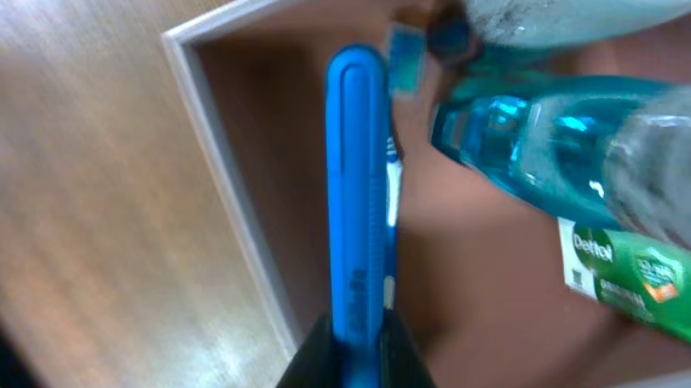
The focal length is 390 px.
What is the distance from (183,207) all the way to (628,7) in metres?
0.240

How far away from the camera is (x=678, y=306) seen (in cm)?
16.2

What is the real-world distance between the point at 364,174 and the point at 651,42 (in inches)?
8.84

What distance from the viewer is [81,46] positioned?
0.236 meters

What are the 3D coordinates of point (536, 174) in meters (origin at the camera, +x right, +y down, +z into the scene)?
(0.047, -0.005, 0.095)

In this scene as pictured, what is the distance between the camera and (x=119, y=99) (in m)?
0.241

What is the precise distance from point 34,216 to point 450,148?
0.273 metres

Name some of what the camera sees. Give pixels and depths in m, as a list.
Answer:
- container [231,169]: 0.149 m
- teal bottle [543,133]: 0.092 m
- blue toothbrush [358,180]: 0.067 m

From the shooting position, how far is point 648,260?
0.557 ft

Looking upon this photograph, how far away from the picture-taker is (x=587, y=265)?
8.07 inches

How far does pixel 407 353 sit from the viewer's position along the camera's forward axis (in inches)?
2.82

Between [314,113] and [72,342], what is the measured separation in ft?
0.790

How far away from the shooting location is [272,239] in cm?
17.2

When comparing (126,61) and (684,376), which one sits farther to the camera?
(126,61)

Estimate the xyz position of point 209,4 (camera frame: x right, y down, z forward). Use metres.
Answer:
(-0.078, -0.110, 0.225)

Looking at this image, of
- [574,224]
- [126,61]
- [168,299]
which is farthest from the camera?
[168,299]

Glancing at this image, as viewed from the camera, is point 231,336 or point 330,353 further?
point 231,336

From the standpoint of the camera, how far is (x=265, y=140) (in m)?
0.214
